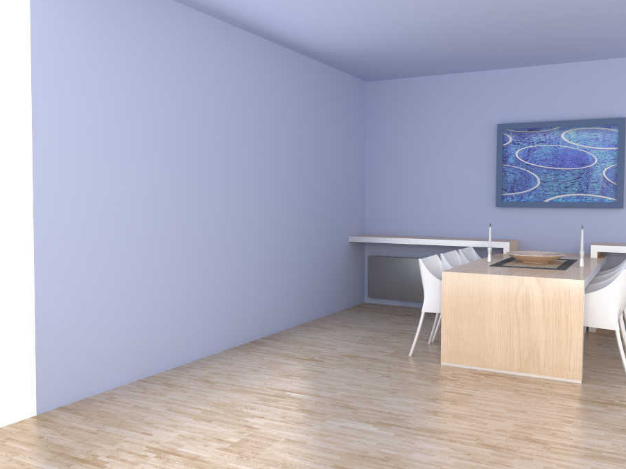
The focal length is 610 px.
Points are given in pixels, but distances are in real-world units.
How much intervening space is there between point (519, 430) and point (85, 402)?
2.58 meters

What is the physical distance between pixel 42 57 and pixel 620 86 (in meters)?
5.30

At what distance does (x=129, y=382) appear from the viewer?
423 cm

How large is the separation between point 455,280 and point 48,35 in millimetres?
3180

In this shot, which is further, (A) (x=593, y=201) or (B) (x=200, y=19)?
(A) (x=593, y=201)

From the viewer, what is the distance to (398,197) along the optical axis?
7291 millimetres

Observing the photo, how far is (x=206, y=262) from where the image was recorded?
490cm

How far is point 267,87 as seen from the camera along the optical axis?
18.3 ft

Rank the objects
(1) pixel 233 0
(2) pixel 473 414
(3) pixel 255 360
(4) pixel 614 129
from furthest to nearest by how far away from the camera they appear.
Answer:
(4) pixel 614 129
(3) pixel 255 360
(1) pixel 233 0
(2) pixel 473 414

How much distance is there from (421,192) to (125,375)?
4155 mm

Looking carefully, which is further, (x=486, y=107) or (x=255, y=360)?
(x=486, y=107)

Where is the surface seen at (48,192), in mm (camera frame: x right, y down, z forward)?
(-1543, -247, 3613)

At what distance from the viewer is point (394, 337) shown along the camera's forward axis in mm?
5631

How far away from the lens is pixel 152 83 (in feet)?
14.2

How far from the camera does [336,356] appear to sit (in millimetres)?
4947

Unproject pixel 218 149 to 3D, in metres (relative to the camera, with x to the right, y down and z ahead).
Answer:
(-0.76, -0.69, 4.98)

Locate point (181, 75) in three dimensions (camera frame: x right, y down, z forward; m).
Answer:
(-0.97, -1.18, 4.57)

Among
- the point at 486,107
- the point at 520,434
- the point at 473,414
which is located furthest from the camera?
the point at 486,107

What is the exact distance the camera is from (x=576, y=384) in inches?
165

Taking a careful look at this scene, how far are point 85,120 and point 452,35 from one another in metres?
3.19

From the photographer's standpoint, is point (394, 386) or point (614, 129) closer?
point (394, 386)

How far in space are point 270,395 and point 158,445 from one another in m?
0.96

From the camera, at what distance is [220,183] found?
5008 millimetres
